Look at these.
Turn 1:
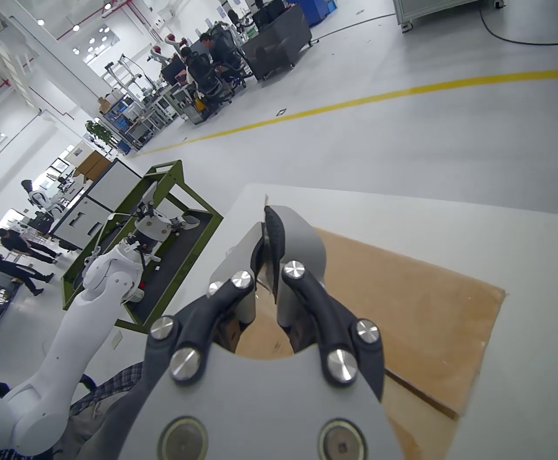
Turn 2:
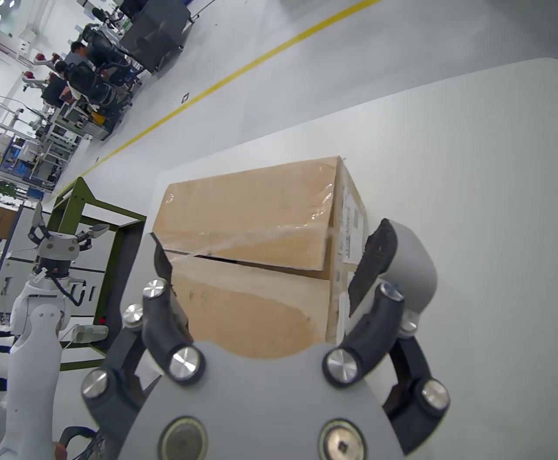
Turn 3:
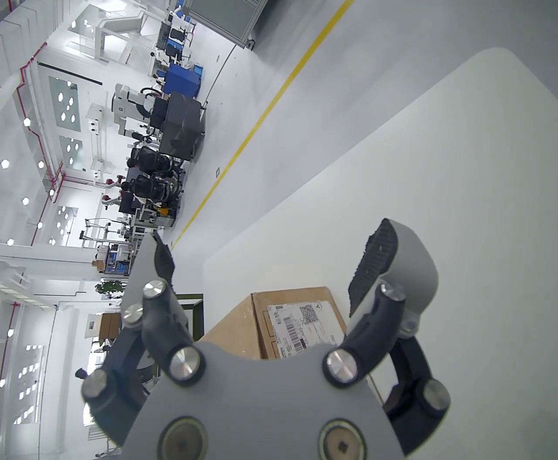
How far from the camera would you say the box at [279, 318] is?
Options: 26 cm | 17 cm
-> 26 cm
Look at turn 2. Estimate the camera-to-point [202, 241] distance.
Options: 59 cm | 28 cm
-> 28 cm
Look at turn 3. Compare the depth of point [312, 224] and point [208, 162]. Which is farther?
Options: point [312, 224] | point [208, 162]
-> point [208, 162]
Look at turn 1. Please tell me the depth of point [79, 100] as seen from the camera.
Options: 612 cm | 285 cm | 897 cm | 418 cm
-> 418 cm
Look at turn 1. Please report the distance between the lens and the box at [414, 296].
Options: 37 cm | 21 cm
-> 21 cm
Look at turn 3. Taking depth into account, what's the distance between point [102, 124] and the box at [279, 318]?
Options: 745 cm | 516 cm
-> 745 cm
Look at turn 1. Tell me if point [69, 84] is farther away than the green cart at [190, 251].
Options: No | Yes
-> Yes
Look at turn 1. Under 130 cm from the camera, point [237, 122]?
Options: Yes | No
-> No
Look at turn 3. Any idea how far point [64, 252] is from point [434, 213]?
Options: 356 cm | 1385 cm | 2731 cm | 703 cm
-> 703 cm
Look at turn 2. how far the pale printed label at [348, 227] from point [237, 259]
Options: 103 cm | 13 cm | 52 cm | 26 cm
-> 13 cm
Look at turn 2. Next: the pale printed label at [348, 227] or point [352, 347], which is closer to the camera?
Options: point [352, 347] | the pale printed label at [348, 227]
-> point [352, 347]
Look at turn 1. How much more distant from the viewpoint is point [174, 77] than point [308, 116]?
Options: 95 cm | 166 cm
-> 166 cm
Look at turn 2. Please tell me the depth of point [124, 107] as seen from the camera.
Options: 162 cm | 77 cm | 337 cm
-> 337 cm
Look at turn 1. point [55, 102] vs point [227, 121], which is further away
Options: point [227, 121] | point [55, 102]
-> point [55, 102]
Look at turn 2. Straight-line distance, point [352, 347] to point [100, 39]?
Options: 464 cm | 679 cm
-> 464 cm
